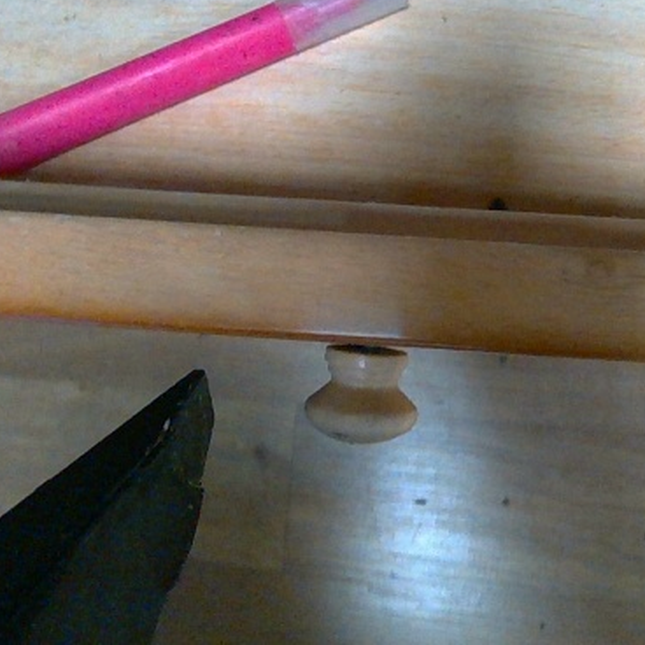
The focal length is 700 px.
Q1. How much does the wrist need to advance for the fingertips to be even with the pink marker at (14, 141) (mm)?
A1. Approximately 108 millimeters.

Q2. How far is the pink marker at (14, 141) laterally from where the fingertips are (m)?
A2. Left by 0.126 meters.

